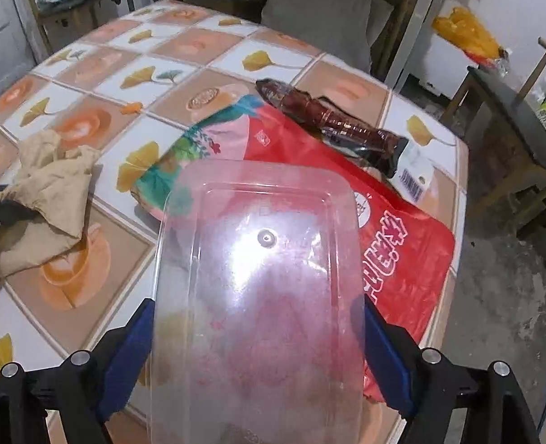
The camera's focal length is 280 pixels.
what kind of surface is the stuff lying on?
a mosaic-patterned tabletop
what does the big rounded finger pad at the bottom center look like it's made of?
translucent, rubbery plastic
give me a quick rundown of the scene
A translucent gripper finger reaches over a patterned table with a flat red item that has a green corner. A dark brown crinkled wrapper lies just beyond it, and a crumpled tan piece sits at the left. Gray ground is visible past the table edge.
Which has more distance from the camera: the dark brown wrapper at <329, 121> or point <186, 370>?
The dark brown wrapper at <329, 121>.
Not the pixel distance, the real one: how far is point <288, 145> from point <394, 308> (millimetres)?
138 mm.
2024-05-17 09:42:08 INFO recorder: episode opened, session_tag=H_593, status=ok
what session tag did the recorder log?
H_593
